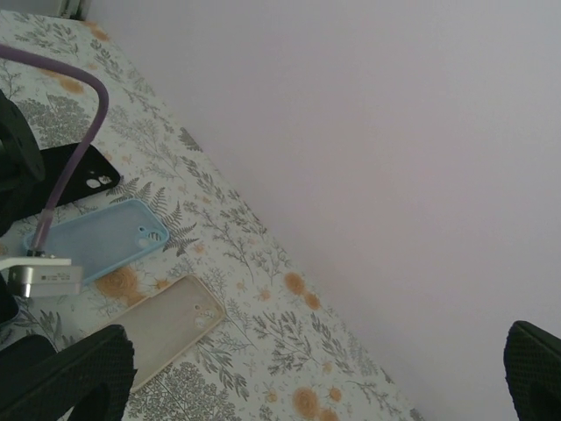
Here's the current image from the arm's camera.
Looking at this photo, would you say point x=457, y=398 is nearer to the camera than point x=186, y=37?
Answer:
yes
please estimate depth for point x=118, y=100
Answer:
637 millimetres or so.
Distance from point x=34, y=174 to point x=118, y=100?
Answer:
The distance is about 413 millimetres.
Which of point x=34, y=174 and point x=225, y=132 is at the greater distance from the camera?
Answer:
Point x=225, y=132 lies farther out.
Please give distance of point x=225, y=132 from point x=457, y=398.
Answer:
Around 555 millimetres, point to point.
